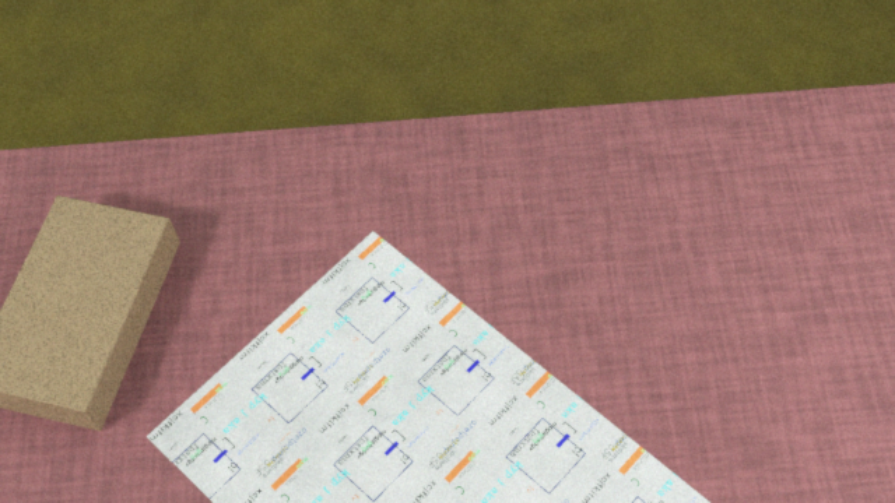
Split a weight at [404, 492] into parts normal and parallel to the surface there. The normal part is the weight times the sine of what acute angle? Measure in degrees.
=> 90°
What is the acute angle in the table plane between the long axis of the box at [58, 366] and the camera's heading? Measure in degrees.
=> 17°
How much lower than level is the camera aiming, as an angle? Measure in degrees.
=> 60°
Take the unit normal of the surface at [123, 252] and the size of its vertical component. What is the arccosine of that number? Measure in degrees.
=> 0°
